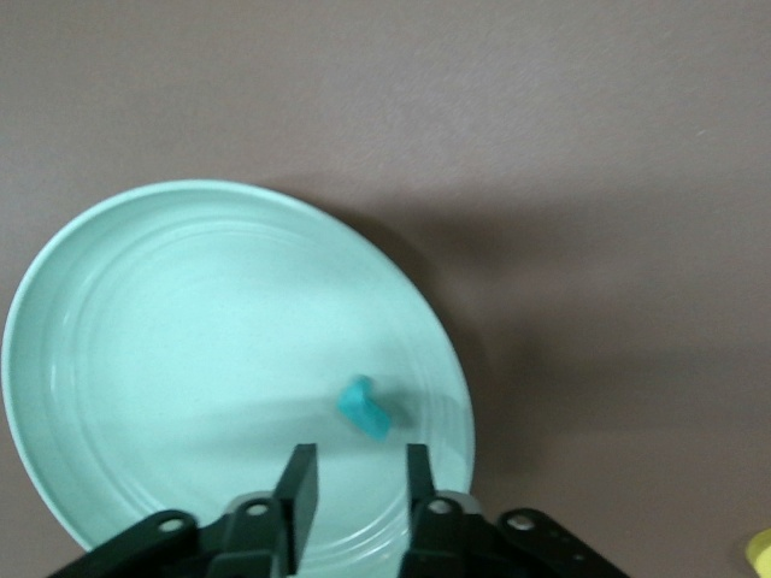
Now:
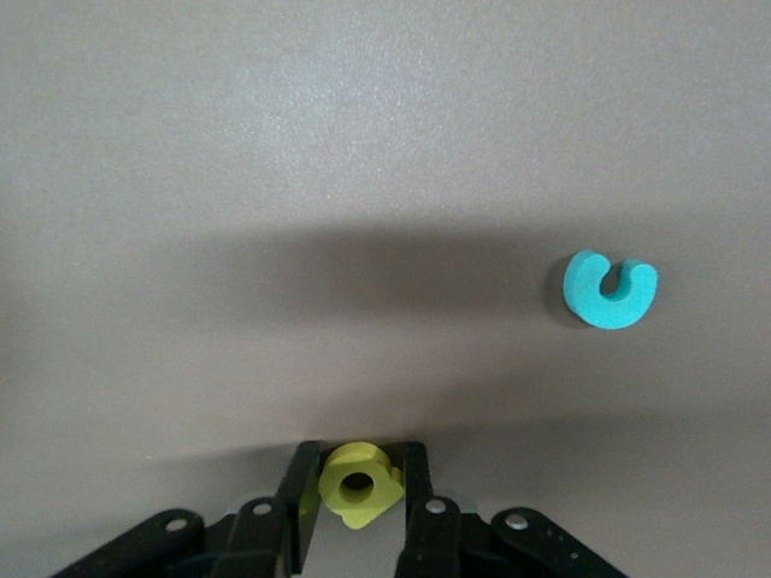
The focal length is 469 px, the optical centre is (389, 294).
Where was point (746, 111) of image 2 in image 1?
out of view
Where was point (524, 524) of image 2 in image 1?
on the gripper
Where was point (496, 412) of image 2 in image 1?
out of view
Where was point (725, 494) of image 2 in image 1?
out of view
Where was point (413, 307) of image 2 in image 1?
out of view
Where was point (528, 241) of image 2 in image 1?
out of view
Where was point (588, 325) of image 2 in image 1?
out of view
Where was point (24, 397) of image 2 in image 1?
[541, 488]
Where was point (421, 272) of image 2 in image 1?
out of view
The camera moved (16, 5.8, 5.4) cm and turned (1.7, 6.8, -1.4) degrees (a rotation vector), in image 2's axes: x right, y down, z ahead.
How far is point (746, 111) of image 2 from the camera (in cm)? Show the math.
In image 1: out of view, so can't triangulate
Depth ≈ 13.1 cm
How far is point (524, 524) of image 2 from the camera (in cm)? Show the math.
In image 1: it moves with the camera, so can't triangulate
Depth ≈ 10.7 cm
